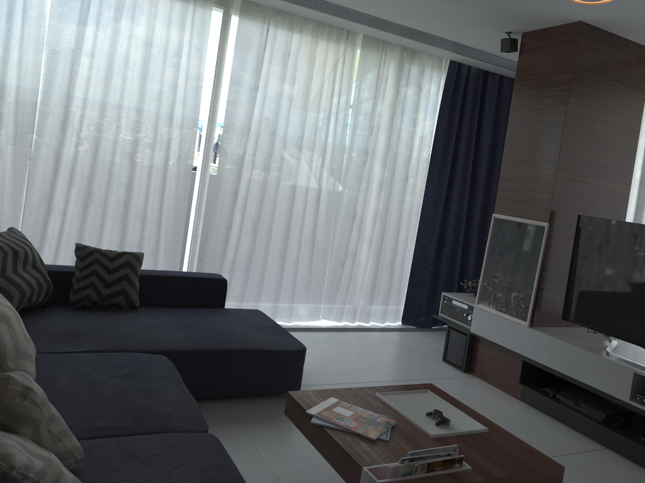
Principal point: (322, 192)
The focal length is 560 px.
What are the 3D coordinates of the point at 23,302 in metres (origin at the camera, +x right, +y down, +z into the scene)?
(-1.57, 0.58, 2.91)

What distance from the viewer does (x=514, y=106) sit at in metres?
4.07

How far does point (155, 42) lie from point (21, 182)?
1371mm

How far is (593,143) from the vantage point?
12.5ft

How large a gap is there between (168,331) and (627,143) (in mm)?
3357

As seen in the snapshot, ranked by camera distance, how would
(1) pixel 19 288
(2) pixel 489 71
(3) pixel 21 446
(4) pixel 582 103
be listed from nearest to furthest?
(3) pixel 21 446 → (1) pixel 19 288 → (4) pixel 582 103 → (2) pixel 489 71

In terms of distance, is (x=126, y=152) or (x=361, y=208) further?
(x=361, y=208)

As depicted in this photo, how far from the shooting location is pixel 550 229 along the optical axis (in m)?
3.69

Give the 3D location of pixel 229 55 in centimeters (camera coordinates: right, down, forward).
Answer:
(-76, -112, 453)

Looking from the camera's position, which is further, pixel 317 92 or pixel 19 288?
pixel 317 92

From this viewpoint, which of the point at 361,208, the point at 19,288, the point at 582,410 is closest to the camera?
the point at 19,288

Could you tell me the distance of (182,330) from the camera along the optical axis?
10.2 ft

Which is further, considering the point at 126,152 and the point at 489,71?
the point at 489,71

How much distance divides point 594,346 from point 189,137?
314 cm

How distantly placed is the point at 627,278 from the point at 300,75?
2823 millimetres

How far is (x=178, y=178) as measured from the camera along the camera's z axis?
425cm

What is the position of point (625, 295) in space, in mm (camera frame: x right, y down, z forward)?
(1806, 618, 3320)

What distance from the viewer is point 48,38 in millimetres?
3779

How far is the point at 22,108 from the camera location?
3754 millimetres

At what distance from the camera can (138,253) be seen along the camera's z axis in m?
3.54

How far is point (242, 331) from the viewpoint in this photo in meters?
3.28

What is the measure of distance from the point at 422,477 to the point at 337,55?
3.53 meters

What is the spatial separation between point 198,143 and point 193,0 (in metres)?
1.08
